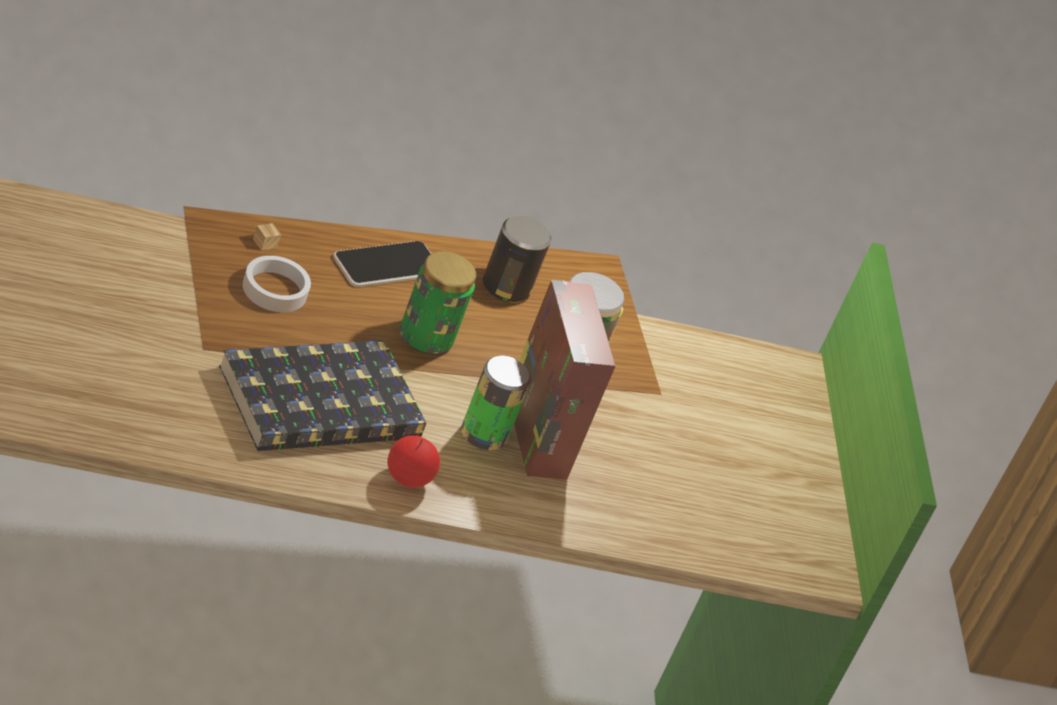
[request] Find the distance between the can at x=516, y=258 and the camera.
[reply] Approximately 3.97 metres
[request] From where this photo was taken, how far away is the phone at x=382, y=263?
[reply] Approximately 3.99 metres
[request] Please give distance of the book at x=321, y=395 from the can at x=516, y=258.
[reply] Approximately 0.41 metres
[request] From where this photo was taken, how far away is the book at x=321, y=395?
[reply] Approximately 3.71 metres
[request] How far back from the lens is the spot at pixel x=876, y=490?
[reply] Approximately 3.80 metres
